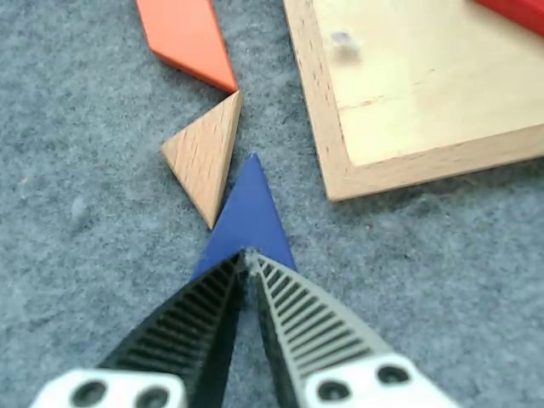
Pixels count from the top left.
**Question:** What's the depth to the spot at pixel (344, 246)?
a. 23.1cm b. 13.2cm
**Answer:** b. 13.2cm

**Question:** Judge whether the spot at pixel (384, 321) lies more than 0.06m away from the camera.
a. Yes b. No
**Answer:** a. Yes

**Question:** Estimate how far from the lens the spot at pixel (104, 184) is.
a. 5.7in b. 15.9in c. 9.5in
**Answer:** a. 5.7in

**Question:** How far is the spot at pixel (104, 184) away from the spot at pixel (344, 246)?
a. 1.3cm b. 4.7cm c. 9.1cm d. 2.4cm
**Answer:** c. 9.1cm

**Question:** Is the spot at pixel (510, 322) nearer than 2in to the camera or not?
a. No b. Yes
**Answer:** a. No

